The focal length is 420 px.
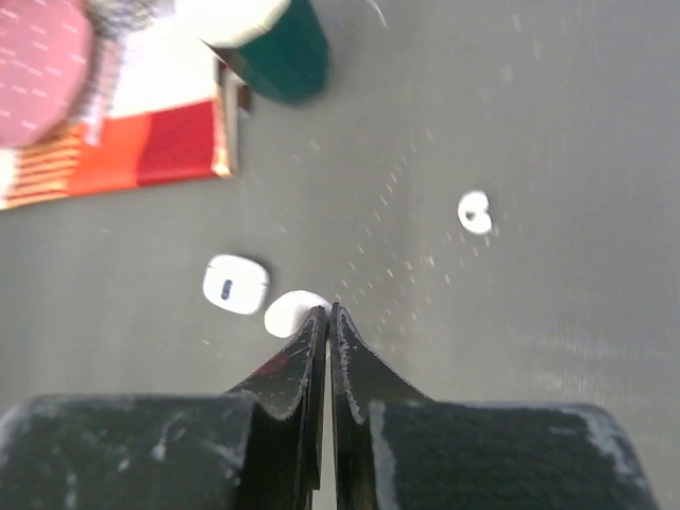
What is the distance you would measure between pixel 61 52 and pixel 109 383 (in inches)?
14.58

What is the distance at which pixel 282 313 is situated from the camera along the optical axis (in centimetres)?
14.6

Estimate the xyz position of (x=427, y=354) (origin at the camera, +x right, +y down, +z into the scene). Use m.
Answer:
(0.066, 0.072, 0.312)

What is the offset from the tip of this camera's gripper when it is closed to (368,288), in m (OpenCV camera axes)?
(0.026, 0.004, 0.184)

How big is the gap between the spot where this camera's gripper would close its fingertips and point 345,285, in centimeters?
19.0

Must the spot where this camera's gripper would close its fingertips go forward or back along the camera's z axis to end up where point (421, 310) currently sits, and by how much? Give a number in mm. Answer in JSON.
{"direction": "forward", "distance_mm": 169}

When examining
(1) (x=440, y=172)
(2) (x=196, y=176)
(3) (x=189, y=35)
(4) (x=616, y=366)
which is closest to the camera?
(4) (x=616, y=366)

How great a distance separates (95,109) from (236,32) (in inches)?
10.34

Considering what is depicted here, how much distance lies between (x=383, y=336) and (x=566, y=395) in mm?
133

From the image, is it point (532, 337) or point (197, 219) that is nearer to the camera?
point (532, 337)

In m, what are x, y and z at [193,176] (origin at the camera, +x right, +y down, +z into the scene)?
(-0.136, -0.076, 0.388)

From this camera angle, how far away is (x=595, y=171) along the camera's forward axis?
0.294 m

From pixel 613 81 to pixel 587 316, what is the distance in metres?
0.171

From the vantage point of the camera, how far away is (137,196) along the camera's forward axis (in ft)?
1.370

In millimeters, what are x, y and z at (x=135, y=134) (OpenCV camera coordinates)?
(-209, -127, 423)

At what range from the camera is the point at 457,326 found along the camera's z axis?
30.8cm

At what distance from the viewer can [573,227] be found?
293 mm

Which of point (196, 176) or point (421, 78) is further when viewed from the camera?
point (196, 176)

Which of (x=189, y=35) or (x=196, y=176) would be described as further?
(x=189, y=35)

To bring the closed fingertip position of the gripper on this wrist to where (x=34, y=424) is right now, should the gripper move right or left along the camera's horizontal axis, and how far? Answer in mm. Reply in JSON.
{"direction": "left", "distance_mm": 20}

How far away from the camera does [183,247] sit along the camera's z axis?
15.45 inches

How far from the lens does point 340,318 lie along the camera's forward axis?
0.421ft

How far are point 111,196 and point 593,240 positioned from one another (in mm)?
440

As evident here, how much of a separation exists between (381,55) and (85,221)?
1.122 ft

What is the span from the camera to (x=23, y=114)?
470 millimetres

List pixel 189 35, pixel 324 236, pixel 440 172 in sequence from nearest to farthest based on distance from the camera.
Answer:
pixel 440 172 < pixel 324 236 < pixel 189 35

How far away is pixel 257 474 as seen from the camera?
0.034 metres
